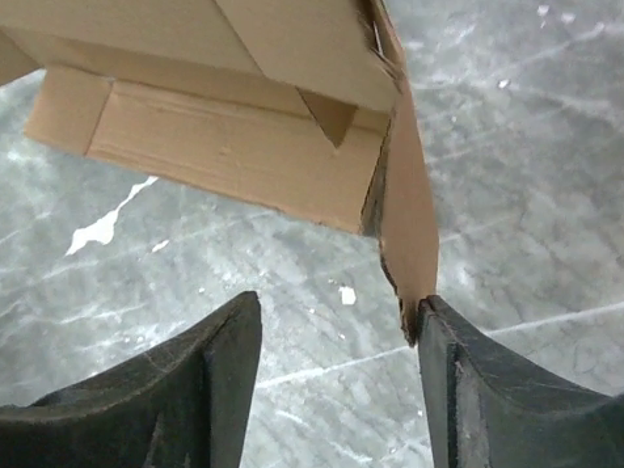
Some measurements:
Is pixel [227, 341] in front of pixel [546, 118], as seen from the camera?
yes
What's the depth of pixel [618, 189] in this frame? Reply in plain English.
I'd say 18.2 cm.
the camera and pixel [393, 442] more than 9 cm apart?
yes
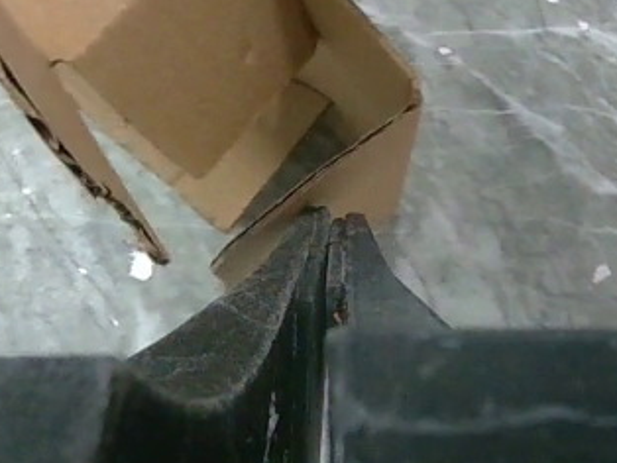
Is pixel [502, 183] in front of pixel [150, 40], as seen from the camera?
no
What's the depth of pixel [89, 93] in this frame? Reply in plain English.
I'd say 15.0 cm.
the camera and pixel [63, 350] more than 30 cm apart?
no
